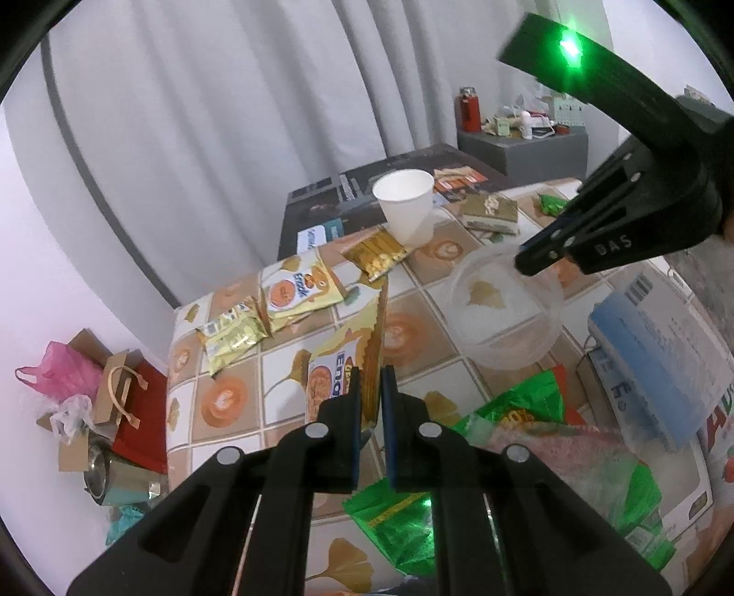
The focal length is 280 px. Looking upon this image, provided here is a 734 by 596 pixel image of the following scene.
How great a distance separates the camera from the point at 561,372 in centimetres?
15.8

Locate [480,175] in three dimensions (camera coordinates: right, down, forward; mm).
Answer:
(263, -310, 561)

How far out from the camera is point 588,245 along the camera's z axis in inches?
3.91

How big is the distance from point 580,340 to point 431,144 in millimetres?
957

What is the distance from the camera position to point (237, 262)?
3.174ft

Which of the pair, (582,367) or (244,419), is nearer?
(582,367)

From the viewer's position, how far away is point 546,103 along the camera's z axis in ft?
2.43

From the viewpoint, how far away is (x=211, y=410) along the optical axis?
0.886 ft

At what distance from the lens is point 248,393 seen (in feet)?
0.90

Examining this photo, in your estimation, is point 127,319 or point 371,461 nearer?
point 371,461

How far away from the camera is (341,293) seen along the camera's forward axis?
33.0 centimetres

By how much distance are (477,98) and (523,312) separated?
3.312 feet

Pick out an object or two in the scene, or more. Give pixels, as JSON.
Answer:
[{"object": "yellow snack wrapper", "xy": [342, 362]}, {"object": "blue-and-white box", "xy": [652, 349]}]

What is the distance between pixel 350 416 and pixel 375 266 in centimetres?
26.1

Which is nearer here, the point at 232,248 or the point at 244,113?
the point at 244,113

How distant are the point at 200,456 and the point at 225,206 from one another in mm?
849

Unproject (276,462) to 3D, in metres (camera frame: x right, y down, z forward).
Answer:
(-0.022, 0.037, 0.059)

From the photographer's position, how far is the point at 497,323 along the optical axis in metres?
0.25
